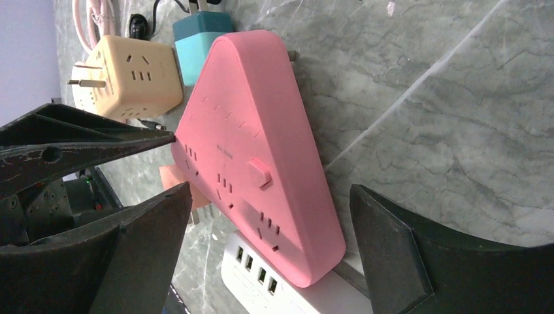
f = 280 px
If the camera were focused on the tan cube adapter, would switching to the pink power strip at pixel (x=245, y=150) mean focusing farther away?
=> No
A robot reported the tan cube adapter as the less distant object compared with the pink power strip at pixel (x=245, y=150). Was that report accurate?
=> No
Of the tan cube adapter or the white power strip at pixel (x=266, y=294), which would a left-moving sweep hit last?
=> The tan cube adapter
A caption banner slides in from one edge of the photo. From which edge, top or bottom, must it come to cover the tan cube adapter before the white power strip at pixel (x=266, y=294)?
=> Top
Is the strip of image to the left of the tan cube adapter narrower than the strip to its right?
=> Yes
